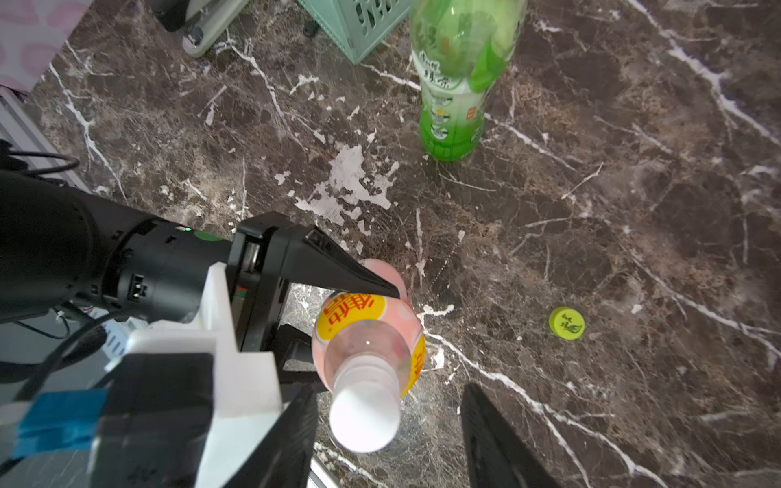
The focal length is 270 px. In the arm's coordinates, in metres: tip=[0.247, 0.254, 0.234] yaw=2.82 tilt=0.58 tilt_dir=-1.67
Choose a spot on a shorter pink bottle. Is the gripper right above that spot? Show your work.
Shorter pink bottle: pixel (367, 334)
Spot straight below the gripper: (398, 371)
Error right in the picture ≈ -0.018 m
Error up in the picture ≈ 0.011 m
Picture right, in the arm's axes = (cos(yaw), sin(yaw)) = (cos(2.82), sin(2.82)) = (-0.949, 0.316)
Picture up, in the arm's axes = (-sin(yaw), cos(yaw)) = (-0.316, -0.949)
Move = error right · picture right + error up · picture up = -0.018 · (-0.949, 0.316) + 0.011 · (-0.316, -0.949) = (0.014, -0.016) m
Target = tip + move = (0.247, 0.254) + (0.014, -0.016) = (0.261, 0.238) m
Distance to move = √(0.014² + (-0.016)²) = 0.021 m
Lined up (within 0.02 m)? 0.021 ≥ 0.02, so no
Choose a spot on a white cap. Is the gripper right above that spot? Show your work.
White cap: pixel (364, 417)
Spot straight below the gripper: (398, 371)
Error right in the picture ≈ -0.012 m
Error up in the picture ≈ -0.014 m
Picture right, in the arm's axes = (cos(yaw), sin(yaw)) = (cos(2.82), sin(2.82)) = (-0.949, 0.316)
Picture up, in the arm's axes = (-sin(yaw), cos(yaw)) = (-0.316, -0.949)
Move = error right · picture right + error up · picture up = -0.012 · (-0.949, 0.316) + (-0.014) · (-0.316, -0.949) = (0.016, 0.009) m
Target = tip + move = (0.247, 0.254) + (0.016, 0.009) = (0.263, 0.263) m
Distance to move = √(0.016² + 0.009²) = 0.018 m
Lined up (within 0.02 m)? 0.018 < 0.02, so yes
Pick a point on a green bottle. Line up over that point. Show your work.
Green bottle: pixel (465, 33)
Spot straight below the gripper: (398, 371)
Error right in the picture ≈ 0.035 m
Error up in the picture ≈ 0.161 m
Picture right, in the arm's axes = (cos(yaw), sin(yaw)) = (cos(2.82), sin(2.82)) = (-0.949, 0.316)
Picture up, in the arm's axes = (-sin(yaw), cos(yaw)) = (-0.316, -0.949)
Move = error right · picture right + error up · picture up = 0.035 · (-0.949, 0.316) + 0.161 · (-0.316, -0.949) = (-0.084, -0.142) m
Target = tip + move = (0.247, 0.254) + (-0.084, -0.142) = (0.163, 0.112) m
Distance to move = √((-0.084)² + (-0.142)²) = 0.165 m
Lined up to begin with (within 0.02 m)? 0.165 ≥ 0.02, so no
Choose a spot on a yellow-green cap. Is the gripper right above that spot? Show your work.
Yellow-green cap: pixel (565, 321)
Spot straight below the gripper: (398, 371)
Error right in the picture ≈ 0.155 m
Error up in the picture ≈ -0.002 m
Picture right, in the arm's axes = (cos(yaw), sin(yaw)) = (cos(2.82), sin(2.82)) = (-0.949, 0.316)
Picture up, in the arm's axes = (-sin(yaw), cos(yaw)) = (-0.316, -0.949)
Move = error right · picture right + error up · picture up = 0.155 · (-0.949, 0.316) + (-0.002) · (-0.316, -0.949) = (-0.146, 0.051) m
Target = tip + move = (0.247, 0.254) + (-0.146, 0.051) = (0.101, 0.305) m
Distance to move = √((-0.146)² + 0.051²) = 0.155 m
Lined up (within 0.02 m)? 0.155 ≥ 0.02, so no
